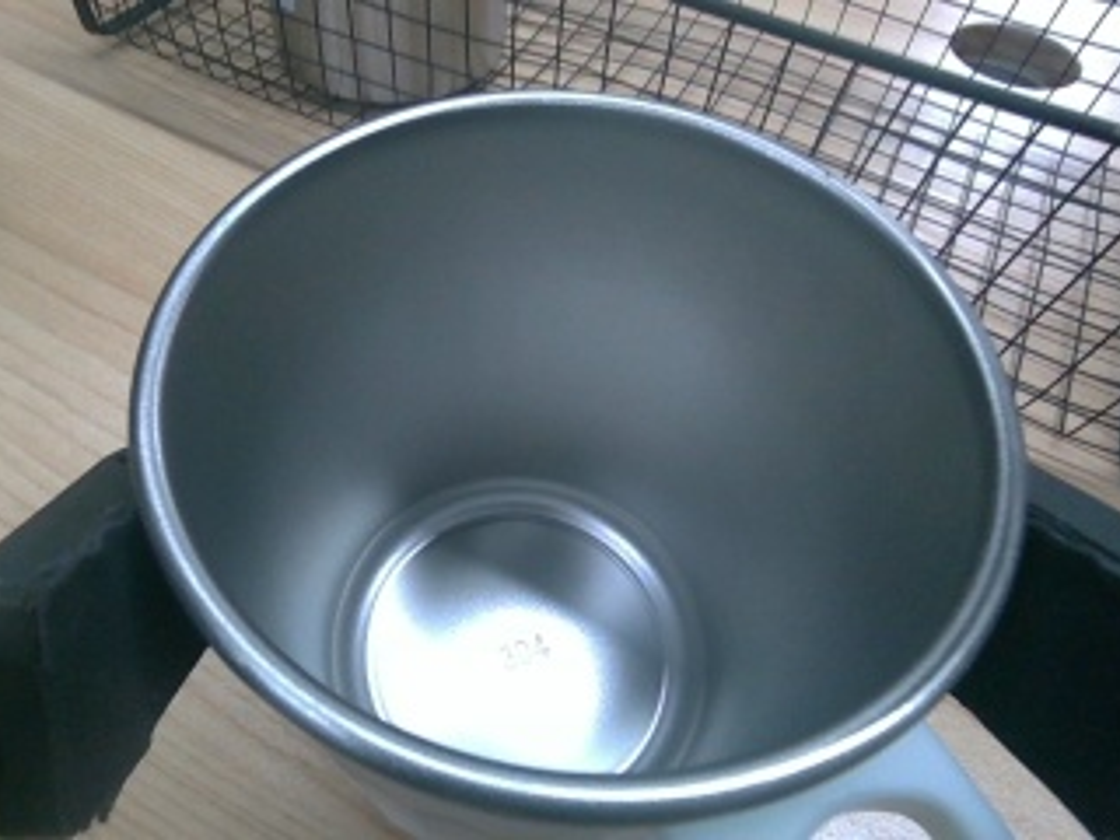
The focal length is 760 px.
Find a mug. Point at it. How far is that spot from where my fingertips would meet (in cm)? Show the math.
Where the fingertips would meet: at (545, 463), depth ≈ 11.2 cm
Mug: at (575, 442), depth ≈ 12.4 cm
Forward = object depth − fingertip depth = 12.4 − 11.2 = 1.2 cm
Right of the fingertips ≈ 0.6 cm
Down from the fingertips ≈ -0.3 cm
Straight-line distance = √(forward² + right² + down²) = √(1.2² + 0.6² + (-0.3)²) = 1.4 cm
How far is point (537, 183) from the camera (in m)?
0.095
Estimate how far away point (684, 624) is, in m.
0.118
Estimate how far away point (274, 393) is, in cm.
9.1
